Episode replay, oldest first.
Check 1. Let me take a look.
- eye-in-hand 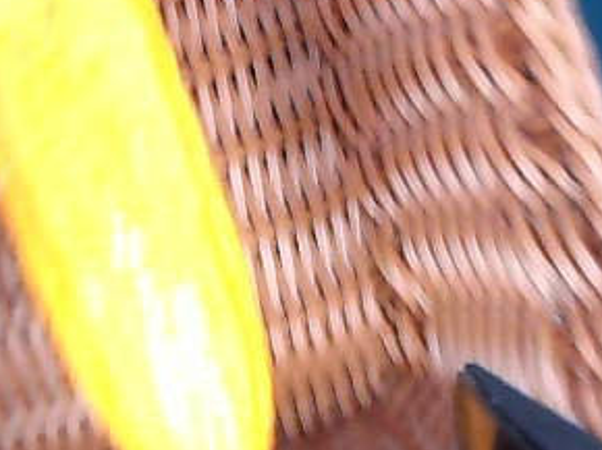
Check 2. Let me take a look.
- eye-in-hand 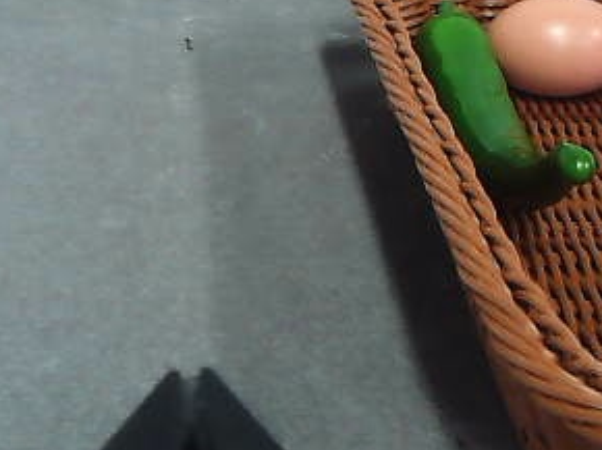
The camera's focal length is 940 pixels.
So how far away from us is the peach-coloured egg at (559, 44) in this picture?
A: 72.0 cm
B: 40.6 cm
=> B: 40.6 cm
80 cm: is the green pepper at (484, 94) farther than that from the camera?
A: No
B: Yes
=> A: No
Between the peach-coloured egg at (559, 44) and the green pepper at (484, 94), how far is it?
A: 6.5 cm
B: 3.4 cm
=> A: 6.5 cm
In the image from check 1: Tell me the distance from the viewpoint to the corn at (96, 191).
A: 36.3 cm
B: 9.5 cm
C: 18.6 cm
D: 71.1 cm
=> C: 18.6 cm
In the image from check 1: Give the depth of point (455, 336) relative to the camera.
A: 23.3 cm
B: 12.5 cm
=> A: 23.3 cm
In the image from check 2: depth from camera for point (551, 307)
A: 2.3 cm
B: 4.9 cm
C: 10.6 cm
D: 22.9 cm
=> D: 22.9 cm
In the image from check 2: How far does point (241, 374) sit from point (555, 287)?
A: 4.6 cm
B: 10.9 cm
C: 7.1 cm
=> B: 10.9 cm
